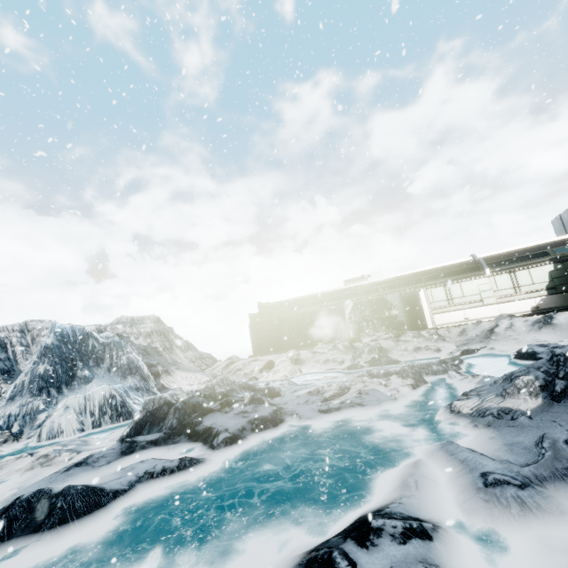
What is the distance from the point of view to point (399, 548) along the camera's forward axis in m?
2.49

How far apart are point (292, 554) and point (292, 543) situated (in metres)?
0.29

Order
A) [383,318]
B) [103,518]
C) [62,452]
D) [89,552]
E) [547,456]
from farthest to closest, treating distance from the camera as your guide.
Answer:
[383,318] → [62,452] → [103,518] → [89,552] → [547,456]

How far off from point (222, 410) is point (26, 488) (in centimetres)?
418

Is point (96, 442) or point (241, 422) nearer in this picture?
point (241, 422)

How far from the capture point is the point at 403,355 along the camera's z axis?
49.0 ft

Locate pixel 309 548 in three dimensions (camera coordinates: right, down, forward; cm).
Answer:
(26, 275, 296)

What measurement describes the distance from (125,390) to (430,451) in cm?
1316

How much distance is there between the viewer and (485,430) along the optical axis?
486 cm

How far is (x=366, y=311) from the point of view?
27.5 meters

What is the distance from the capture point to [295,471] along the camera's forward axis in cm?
519

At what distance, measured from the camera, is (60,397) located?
1288cm

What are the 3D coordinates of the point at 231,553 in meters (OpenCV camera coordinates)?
(-0.62, 3.18, 3.36)

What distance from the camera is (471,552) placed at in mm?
2725

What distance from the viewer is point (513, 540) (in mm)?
2764

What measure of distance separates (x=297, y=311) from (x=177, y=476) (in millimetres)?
18754

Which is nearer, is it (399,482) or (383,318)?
(399,482)

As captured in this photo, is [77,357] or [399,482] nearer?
[399,482]

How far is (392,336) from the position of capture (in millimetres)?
17922

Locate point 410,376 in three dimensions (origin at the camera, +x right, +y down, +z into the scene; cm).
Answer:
(393, 288, 883)

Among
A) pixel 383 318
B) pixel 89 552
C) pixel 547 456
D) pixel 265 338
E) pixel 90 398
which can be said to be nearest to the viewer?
pixel 547 456

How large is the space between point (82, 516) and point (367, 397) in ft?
21.3

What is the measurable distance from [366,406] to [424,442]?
2325mm
